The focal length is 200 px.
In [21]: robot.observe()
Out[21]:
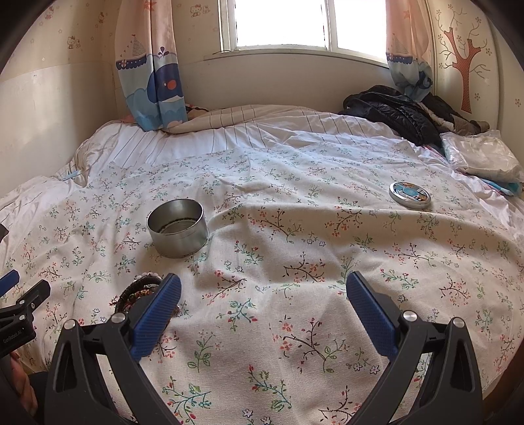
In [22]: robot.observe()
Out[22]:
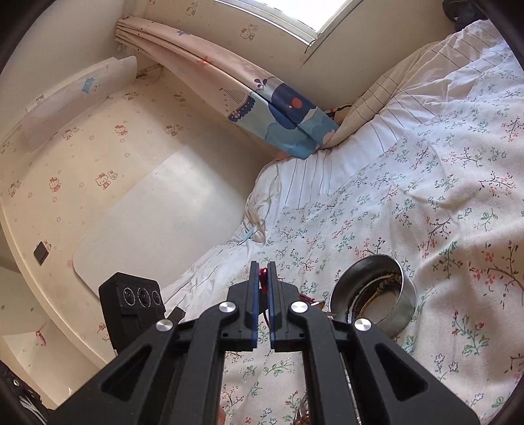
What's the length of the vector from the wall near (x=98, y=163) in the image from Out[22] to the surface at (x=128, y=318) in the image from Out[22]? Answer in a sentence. My estimate is 1.093m.
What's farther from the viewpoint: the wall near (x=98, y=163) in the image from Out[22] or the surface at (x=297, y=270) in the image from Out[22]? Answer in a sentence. The wall near (x=98, y=163) in the image from Out[22] is more distant.
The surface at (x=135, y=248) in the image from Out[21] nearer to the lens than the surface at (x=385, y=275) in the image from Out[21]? no
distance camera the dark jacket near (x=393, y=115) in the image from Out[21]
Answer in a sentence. It's 0.684m away.
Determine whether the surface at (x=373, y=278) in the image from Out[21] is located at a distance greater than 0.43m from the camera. no
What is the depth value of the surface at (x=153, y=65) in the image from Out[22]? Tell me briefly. Maybe 1.076m.
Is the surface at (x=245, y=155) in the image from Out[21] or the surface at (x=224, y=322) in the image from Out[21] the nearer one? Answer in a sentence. It's the surface at (x=224, y=322) in the image from Out[21].
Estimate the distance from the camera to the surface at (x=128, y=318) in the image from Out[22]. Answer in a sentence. That's 0.128m.
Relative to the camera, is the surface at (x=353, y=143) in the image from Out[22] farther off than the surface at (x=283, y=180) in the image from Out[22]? no
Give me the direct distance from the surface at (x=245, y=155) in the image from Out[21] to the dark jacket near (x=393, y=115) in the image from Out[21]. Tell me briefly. Straight line: 0.714m.
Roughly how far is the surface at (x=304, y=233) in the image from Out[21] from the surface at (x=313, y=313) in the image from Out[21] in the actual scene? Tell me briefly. Straight line: 0.137m.
